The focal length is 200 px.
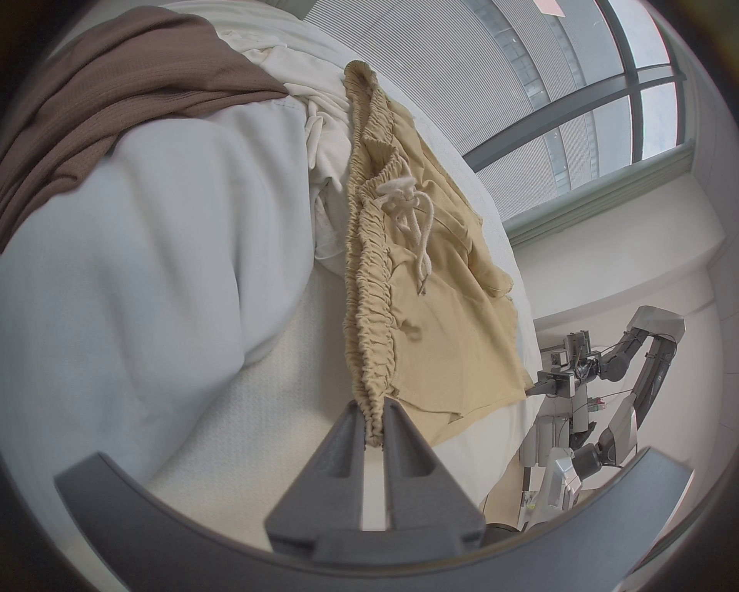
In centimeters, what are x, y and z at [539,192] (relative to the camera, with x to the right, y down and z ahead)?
(142.4, -87.2, 122.2)

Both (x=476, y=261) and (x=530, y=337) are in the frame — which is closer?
(x=476, y=261)

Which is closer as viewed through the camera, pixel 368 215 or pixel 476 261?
pixel 368 215

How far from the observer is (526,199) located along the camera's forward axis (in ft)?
4.322

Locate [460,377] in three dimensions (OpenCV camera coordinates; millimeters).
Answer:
(95, 83, 185)

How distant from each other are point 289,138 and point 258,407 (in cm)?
16.1

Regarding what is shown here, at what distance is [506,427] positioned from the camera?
284 millimetres

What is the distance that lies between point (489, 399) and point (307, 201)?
0.991 ft

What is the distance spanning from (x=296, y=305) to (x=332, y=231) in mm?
58

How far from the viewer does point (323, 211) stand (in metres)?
0.127

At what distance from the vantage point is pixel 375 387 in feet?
0.263

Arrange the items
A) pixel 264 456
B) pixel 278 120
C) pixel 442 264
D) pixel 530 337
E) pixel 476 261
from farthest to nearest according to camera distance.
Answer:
1. pixel 530 337
2. pixel 476 261
3. pixel 442 264
4. pixel 278 120
5. pixel 264 456

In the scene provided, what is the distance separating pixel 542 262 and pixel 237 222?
2.304 metres

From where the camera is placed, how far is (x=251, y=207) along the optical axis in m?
0.087

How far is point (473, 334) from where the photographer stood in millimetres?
235

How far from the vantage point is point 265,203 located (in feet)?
0.308

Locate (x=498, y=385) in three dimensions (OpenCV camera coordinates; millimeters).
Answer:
(196, 135, 253)

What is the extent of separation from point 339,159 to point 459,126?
144.5 centimetres

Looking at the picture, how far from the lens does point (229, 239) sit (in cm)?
7.4

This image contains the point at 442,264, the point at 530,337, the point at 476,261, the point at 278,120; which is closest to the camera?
the point at 278,120

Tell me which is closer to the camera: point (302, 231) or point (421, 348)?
point (302, 231)

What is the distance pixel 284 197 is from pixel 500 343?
0.332 m

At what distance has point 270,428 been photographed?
81 millimetres
